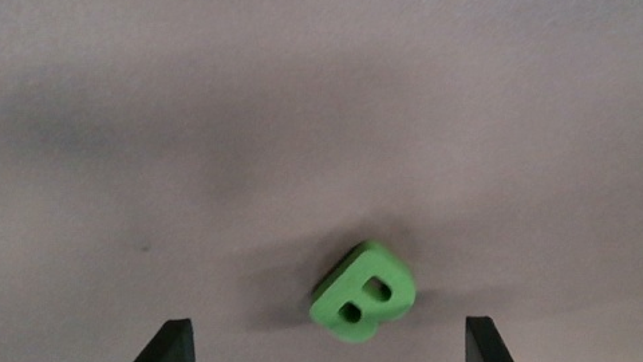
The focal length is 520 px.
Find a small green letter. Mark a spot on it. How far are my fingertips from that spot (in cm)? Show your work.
Where the fingertips would meet: pixel (329, 331), depth ≈ 16.4 cm
Small green letter: pixel (370, 288), depth ≈ 16.2 cm
Ahead = object depth − fingertip depth = 16.2 − 16.4 = -0.2 cm
Right of the fingertips ≈ 1.3 cm
Down from the fingertips ≈ -1.4 cm
Distance = √(ahead² + right² + down²) = √((-0.2)² + 1.3² + (-1.4)²) = 1.9 cm
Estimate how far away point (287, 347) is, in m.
0.173
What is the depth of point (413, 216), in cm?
16.2
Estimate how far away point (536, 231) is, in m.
0.164
